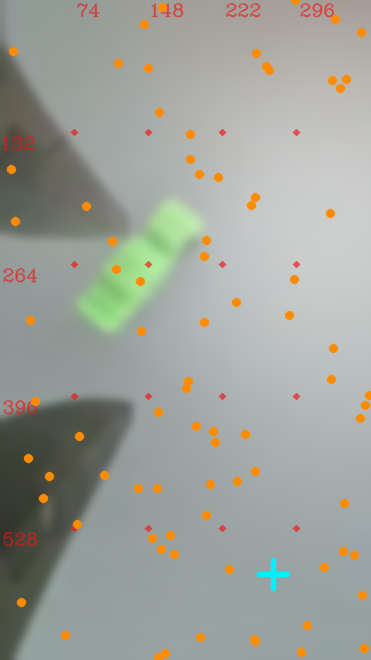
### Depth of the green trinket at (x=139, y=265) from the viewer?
4.6 in

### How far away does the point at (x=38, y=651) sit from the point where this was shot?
5.9 in

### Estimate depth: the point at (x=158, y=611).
5.6 in

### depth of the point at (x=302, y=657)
5.4 in

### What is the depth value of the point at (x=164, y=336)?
5.2 in

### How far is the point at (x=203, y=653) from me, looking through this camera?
5.6 in

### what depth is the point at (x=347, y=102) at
4.7 in

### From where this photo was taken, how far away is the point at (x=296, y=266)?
4.9 in

